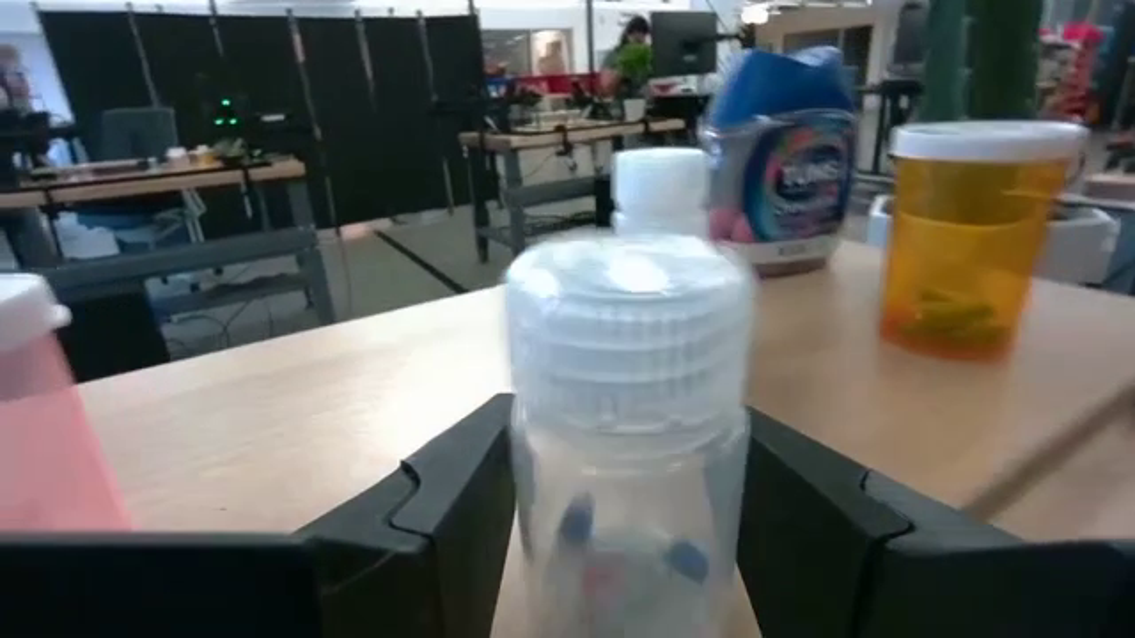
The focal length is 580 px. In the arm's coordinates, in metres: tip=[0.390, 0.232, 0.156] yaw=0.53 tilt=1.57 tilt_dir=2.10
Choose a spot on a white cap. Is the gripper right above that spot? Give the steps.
White cap: at (32, 316)
Where the gripper would land: (626, 520)
Offset right in the picture ≈ -0.089 m
Offset up in the picture ≈ -0.016 m (measured in the arm's xy plane; from this camera angle, the point appears above the landing spot)
Picture right, in the arm's axes = (cos(yaw), sin(yaw)) = (cos(0.53), sin(0.53)) = (0.863, 0.506)
Picture up, in the arm's axes = (-sin(yaw), cos(yaw)) = (-0.506, 0.863)
Move = offset right × picture right + offset up × picture up = -0.089 × (0.863, 0.506) + (-0.016) × (-0.506, 0.863) = (-0.069, -0.059) m
Goal = tip + move = (0.390, 0.232) + (-0.069, -0.059) = (0.321, 0.173) m
Distance to move = √((-0.069)² + (-0.059)²) = 0.091 m
Lined up (within 0.02 m)? 0.091 ≥ 0.02, so no
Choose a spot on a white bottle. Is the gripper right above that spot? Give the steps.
White bottle: at (628, 307)
Where the gripper would land: (626, 520)
Offset right in the picture ≈ -0.001 m
Offset up in the picture ≈ -0.026 m (measured in the arm's xy plane; from this camera angle, the point appears above the landing spot)
Picture right, in the arm's axes = (cos(yaw), sin(yaw)) = (cos(0.53), sin(0.53)) = (0.863, 0.506)
Picture up, in the arm's axes = (-sin(yaw), cos(yaw)) = (-0.506, 0.863)
Move = offset right × picture right + offset up × picture up = -0.001 × (0.863, 0.506) + (-0.026) × (-0.506, 0.863) = (0.012, -0.023) m
Goal = tip + move = (0.390, 0.232) + (0.012, -0.023) = (0.402, 0.209) m
Distance to move = √(0.012² + (-0.023)²) = 0.026 m
Lined up (within 0.02 m)? 0.026 ≥ 0.02, so no
